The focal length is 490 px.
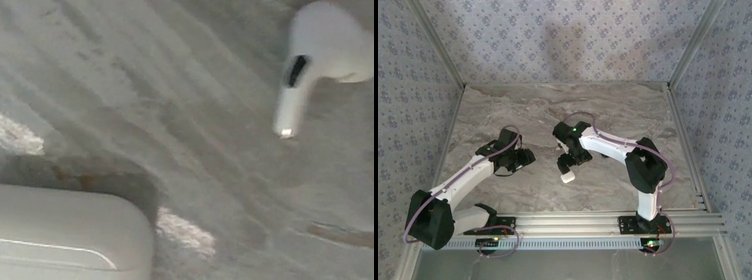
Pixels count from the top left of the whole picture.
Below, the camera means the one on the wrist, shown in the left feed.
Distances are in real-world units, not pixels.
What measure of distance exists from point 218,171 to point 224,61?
30 mm

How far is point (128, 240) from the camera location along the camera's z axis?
0.13m

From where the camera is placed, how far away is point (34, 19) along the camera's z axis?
122 millimetres

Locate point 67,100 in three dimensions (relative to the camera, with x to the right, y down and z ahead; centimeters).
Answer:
(-3.2, -1.0, 13.0)

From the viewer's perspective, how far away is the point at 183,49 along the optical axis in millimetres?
125

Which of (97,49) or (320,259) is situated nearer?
(97,49)

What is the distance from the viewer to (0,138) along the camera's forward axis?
0.438 ft

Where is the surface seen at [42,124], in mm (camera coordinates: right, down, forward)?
(-39, -4, 132)

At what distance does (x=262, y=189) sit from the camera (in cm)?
13.8

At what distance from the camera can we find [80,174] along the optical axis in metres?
0.14

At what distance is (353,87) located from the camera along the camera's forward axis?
128 millimetres

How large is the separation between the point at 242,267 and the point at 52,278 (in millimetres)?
57

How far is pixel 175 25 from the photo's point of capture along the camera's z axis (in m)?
0.12

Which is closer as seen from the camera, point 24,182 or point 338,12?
point 338,12

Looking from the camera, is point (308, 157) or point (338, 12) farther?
point (308, 157)

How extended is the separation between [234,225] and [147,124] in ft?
0.13

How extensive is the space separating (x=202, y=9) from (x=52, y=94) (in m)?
0.04

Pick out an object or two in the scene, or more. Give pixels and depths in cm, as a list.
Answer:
- charging case (45,258): 12.3 cm
